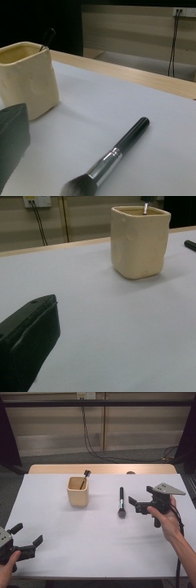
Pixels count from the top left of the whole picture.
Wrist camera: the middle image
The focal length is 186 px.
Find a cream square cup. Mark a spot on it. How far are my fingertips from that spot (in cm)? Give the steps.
Where the fingertips would meet: pixel (142, 301), depth ≈ 11.4 cm
Cream square cup: pixel (139, 242), depth ≈ 28.6 cm
Forward = object depth − fingertip depth = 28.6 − 11.4 = 17.2 cm
Right of the fingertips ≈ 1.0 cm
Down from the fingertips ≈ -7.9 cm
Straight-line distance = √(forward² + right² + down²) = √(17.2² + 1.0² + (-7.9)²) = 19.0 cm
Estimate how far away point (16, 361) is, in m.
0.061
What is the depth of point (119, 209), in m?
0.322
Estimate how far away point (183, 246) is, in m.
0.484
